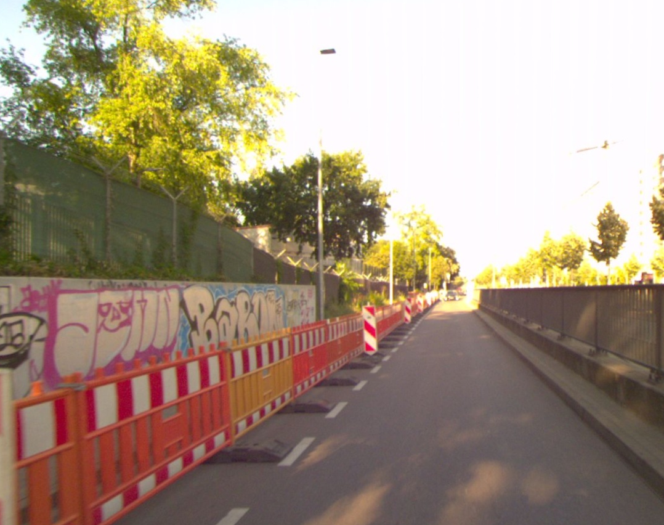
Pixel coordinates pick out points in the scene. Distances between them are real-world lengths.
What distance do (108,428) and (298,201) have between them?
5364 centimetres

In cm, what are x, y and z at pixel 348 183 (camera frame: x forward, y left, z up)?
(5637, -225, 764)

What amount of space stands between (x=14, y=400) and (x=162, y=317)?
10.5ft

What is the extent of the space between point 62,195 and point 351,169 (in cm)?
4907

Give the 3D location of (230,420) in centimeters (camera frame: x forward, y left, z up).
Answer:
(575, 92, -156)

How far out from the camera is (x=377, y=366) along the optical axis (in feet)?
40.8

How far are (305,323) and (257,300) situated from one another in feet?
14.8

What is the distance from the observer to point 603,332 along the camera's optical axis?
697 cm

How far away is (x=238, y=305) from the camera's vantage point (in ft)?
43.3

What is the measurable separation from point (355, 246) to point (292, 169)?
11.9 metres

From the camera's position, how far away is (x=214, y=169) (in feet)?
120

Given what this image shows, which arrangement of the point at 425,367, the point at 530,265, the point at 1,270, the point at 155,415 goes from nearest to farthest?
the point at 155,415 < the point at 1,270 < the point at 425,367 < the point at 530,265

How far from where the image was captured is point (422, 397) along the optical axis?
339 inches

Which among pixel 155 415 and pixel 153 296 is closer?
pixel 155 415

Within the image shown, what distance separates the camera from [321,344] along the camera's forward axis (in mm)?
9514

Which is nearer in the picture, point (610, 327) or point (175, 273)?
point (610, 327)

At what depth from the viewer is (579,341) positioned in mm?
8480

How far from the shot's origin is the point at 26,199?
9804mm

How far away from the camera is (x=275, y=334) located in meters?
15.8

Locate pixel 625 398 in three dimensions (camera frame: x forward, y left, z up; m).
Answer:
(5.49, -3.19, -1.48)

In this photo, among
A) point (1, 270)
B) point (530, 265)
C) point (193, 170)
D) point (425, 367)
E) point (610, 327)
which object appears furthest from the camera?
point (530, 265)

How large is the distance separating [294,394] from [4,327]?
10.8 ft

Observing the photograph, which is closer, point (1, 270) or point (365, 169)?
point (1, 270)
